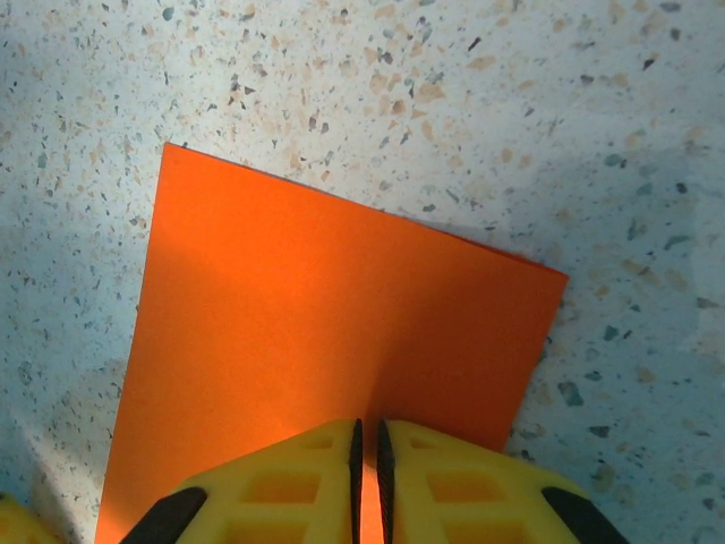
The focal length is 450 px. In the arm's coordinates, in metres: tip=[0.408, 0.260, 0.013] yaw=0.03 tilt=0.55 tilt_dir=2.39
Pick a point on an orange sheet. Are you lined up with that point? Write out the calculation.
Orange sheet: at (300, 306)
Spot straight below the gripper: (373, 438)
Offset right in the picture ~ -0.016 m
Offset up in the picture ~ 0.027 m
Picture right, in the arm's axes = (cos(yaw), sin(yaw)) = (cos(0.03), sin(0.03)) = (1.000, 0.030)
Picture up, in the arm's axes = (-sin(yaw), cos(yaw)) = (-0.030, 1.000)
Move = offset right * picture right + offset up * picture up = -0.016 * (1.000, 0.030) + 0.027 * (-0.030, 1.000) = (-0.017, 0.027) m
Goal = tip + move = (0.408, 0.260) + (-0.017, 0.027) = (0.391, 0.287) m
Length of the move = sqrt((-0.017)**2 + 0.027**2) = 0.032 m
Lined up (within 0.02 m)? 0.032 >= 0.02, so no
